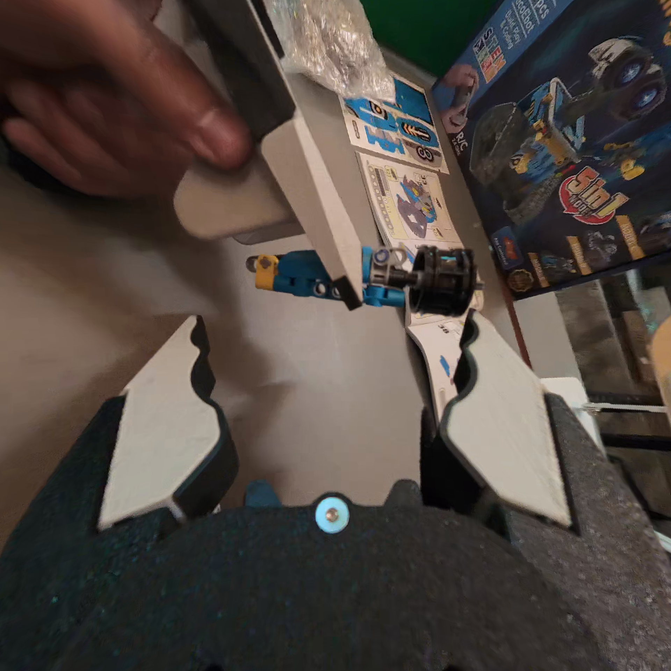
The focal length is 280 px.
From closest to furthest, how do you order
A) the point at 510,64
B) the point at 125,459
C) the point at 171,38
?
the point at 125,459
the point at 171,38
the point at 510,64

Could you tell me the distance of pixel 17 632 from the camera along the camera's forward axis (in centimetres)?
4.2

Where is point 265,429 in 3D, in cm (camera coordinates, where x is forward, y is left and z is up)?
(17.7, 4.4, -5.9)

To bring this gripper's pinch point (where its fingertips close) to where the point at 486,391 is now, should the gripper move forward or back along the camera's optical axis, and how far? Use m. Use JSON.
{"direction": "back", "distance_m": 0.069}

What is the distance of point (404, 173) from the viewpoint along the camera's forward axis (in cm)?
31.7

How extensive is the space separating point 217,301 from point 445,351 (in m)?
0.20

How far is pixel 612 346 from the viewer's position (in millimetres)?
2775

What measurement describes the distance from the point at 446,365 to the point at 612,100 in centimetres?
29.4

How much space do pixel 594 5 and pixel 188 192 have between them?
0.41 metres

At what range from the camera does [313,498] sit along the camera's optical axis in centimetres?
18.4

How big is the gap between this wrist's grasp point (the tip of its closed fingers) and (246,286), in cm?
7.4

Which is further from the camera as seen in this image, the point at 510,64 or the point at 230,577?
the point at 510,64

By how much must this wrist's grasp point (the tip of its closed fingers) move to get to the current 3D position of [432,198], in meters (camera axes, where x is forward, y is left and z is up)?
(0.183, -0.116, 0.148)

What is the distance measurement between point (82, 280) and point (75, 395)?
2.30 inches

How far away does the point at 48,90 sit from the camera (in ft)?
0.34

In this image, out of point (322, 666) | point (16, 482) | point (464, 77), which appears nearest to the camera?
point (322, 666)

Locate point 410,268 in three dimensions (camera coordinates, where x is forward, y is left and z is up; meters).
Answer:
(0.266, -0.071, 0.064)

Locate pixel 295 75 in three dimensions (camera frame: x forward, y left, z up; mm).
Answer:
(262, 37, 242)

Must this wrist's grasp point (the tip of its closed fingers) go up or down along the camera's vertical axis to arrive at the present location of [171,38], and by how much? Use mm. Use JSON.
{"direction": "up", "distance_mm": 81}

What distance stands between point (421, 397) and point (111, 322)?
9.20 inches

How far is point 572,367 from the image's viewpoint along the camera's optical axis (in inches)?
17.96

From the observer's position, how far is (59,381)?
0.13 meters

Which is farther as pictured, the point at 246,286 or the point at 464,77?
the point at 464,77

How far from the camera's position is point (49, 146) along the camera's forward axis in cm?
11.2

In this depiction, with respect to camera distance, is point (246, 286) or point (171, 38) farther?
point (246, 286)

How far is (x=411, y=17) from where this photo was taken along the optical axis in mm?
332

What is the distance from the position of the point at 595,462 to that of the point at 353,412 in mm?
160
